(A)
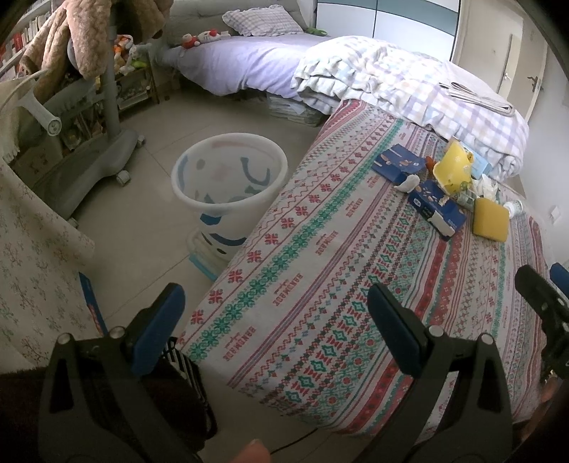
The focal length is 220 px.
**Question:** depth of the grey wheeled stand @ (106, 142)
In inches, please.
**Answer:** 29.4 in

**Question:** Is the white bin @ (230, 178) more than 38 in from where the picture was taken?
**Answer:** no

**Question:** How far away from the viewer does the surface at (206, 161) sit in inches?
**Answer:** 15.3 in

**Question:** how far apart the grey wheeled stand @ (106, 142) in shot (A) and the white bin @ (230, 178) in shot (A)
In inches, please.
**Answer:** 31.9 in

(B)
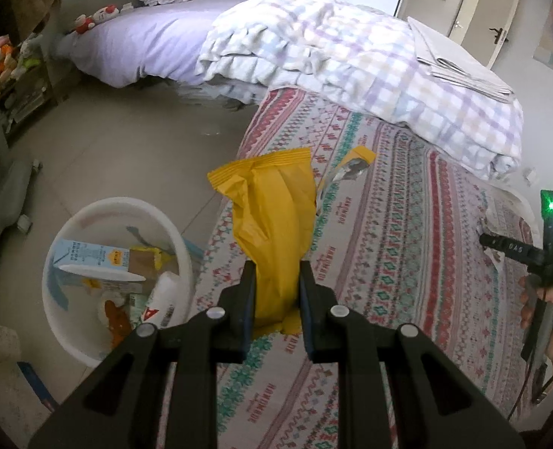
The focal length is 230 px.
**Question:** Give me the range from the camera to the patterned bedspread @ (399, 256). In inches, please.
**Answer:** 9.1 in

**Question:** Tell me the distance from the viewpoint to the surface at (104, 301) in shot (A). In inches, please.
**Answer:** 18.3 in

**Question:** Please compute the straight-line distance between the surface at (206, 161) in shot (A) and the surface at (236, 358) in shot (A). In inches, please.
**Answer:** 13.4 in

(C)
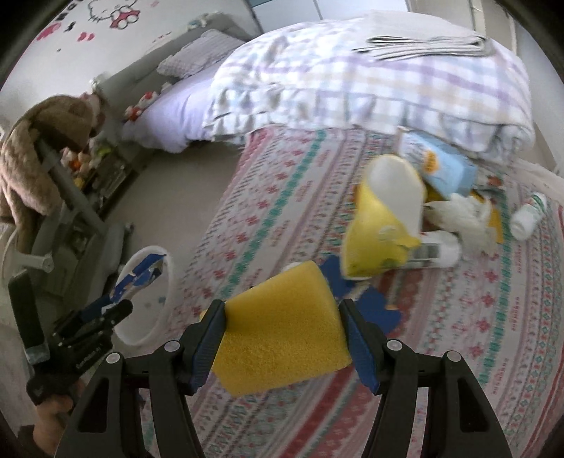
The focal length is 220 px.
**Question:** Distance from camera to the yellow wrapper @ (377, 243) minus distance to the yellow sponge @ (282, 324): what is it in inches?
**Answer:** 1.9 in

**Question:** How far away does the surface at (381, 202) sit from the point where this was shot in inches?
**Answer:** 5.8 in

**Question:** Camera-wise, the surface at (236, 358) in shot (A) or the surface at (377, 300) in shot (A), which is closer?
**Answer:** the surface at (377, 300) in shot (A)

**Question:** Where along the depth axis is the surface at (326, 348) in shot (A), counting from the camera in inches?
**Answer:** 6.7 in

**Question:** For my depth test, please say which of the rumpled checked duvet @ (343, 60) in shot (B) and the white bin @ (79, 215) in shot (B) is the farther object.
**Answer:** the rumpled checked duvet

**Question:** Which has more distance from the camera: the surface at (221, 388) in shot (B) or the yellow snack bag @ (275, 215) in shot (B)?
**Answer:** the surface at (221, 388) in shot (B)

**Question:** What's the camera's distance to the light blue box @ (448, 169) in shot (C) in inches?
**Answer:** 6.6 in

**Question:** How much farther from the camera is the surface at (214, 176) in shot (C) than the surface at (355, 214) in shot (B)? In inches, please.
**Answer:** 26.6 in

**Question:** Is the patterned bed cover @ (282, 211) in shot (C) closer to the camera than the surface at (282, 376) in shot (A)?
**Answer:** no

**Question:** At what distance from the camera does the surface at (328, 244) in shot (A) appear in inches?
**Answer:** 9.3 in

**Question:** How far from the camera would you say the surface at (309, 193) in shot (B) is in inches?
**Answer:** 5.1 in

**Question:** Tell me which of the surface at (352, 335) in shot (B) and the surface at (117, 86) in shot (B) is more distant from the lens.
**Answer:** the surface at (117, 86) in shot (B)

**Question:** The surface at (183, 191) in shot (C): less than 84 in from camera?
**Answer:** yes

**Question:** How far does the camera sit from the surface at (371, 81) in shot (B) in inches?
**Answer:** 11.5 in

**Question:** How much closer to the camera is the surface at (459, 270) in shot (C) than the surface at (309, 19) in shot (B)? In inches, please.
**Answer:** 4.8 in

